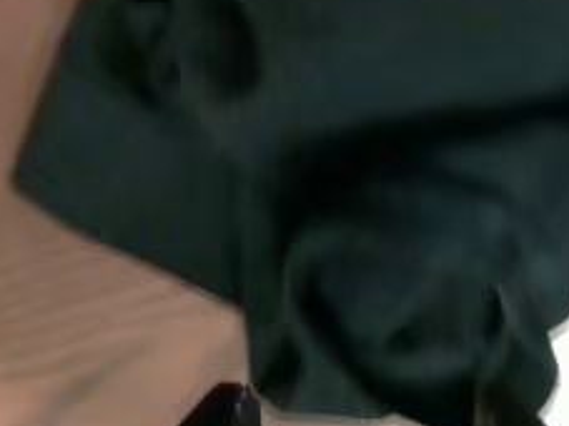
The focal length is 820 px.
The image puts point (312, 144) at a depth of 10.6 inches.
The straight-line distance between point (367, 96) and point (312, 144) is 1.0 inches.
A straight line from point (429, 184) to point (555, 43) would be 2.4 inches long.
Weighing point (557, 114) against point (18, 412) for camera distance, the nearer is point (557, 114).
